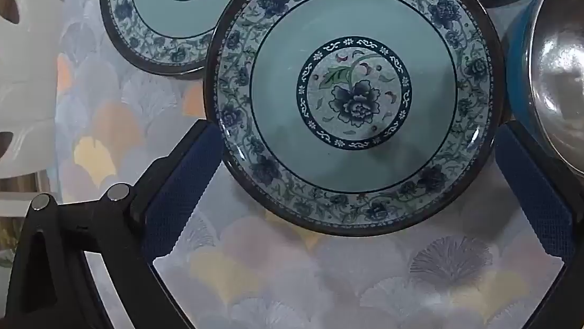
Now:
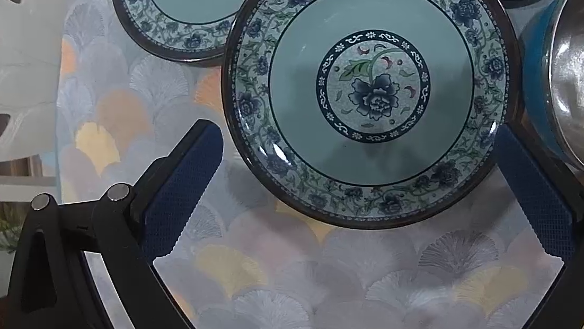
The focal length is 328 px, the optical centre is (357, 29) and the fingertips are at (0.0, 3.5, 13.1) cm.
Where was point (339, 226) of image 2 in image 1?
[327, 234]
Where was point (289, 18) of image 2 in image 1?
[266, 29]
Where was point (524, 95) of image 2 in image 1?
[509, 97]
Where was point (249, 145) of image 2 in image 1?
[233, 155]
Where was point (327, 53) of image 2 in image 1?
[305, 62]
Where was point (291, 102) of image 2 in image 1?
[273, 112]
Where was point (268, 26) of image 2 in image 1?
[247, 37]
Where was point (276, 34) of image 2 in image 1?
[255, 45]
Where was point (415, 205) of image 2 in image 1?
[402, 211]
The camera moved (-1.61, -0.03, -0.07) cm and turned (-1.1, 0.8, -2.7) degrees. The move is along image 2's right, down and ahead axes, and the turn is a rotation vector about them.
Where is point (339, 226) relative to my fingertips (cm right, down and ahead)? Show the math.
Same point in image 1: (327, 234)
Lens distortion: too large to triangulate
Depth by eye ≈ 17.2 cm
Right of the camera ≈ -1.1 cm
Down from the camera ≈ 11.9 cm
Offset = (right, down, depth) - fingertips = (-1.1, 11.9, 17.2) - (0.0, 3.5, 13.1) = (-1.1, 8.4, 4.1) cm
Between the fingers? no
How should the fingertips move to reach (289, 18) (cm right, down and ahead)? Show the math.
Same point in image 1: (266, 29)
Lens distortion: small
Corrected for the turn = (266, 29) rotated by (1.1, -0.8, 2.7) degrees = (261, 18)
Parallax in x = 261 - 289 = -28 px
Pixels from centre = 261 - 357 = -96 px
Depth = (focal length × move right - pixels from centre × move ahead) / parallax = (328 × (-1.61) - (-96) × (-0.07)) / (-28) = (-528.08 - 6.72) / (-28) = -534.8 / (-28) = 19.1 cm
Right of the camera = (x - centre x) × depth / focal length = (289 - 357) × 19.1 / 328 = -4.0 cm
Down from the camera = (y - centre y) × depth / focal length = (18 - 29) × 19.1 / 328 = -0.6 cm
Offset = (right, down, depth) - fingertips = (-4.0, -0.6, 19.1) - (0.0, 3.5, 13.1) = (-4.0, -4.1, 6.0) cm
Between the fingers? no
